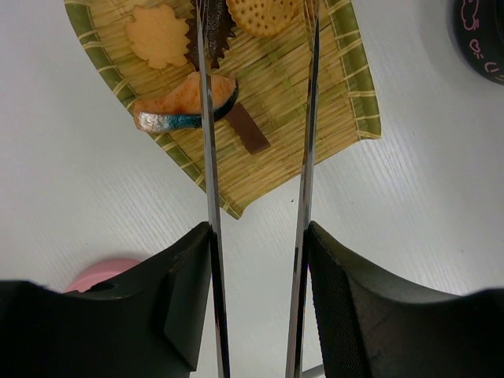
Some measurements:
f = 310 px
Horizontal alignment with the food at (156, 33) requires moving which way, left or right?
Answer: left
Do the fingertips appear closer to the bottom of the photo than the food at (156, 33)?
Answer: yes
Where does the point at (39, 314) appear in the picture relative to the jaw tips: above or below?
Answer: below
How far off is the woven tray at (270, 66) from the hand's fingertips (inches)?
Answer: 5.3 inches
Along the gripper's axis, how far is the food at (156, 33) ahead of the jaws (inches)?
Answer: 5.2 inches
